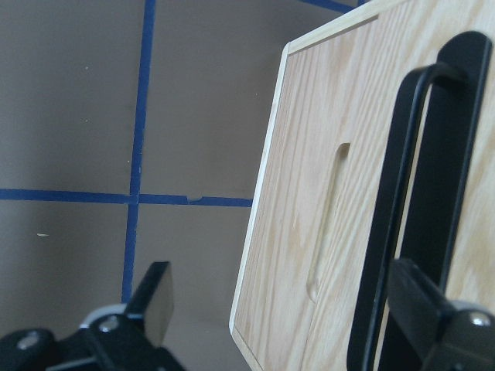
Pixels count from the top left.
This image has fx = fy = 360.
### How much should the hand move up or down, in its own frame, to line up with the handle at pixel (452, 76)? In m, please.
0.086 m up

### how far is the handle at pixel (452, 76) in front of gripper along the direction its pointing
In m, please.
~0.036 m

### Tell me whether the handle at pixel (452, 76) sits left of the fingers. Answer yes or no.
no

